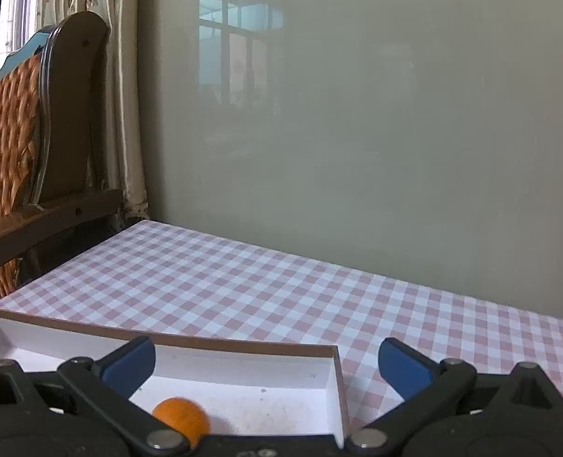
**Tell me how far into the scene the surface at (231,311) sits, measured from the camera. Measure in centimetres.**
Depth: 34.9 cm.

**Tell me how far into the scene the checked tablecloth seen at (277,287) sits, measured from the camera. Measure in centimetres.**
Depth: 39.7 cm.

**Tell me how far into the scene the surface at (463,392) sits, measured from the camera. Measure in centimetres.**
Depth: 7.1 cm.

**Tell me how far into the scene the surface at (43,329) sits, measured from the camera. Measure in centimetres.**
Depth: 24.0 cm.

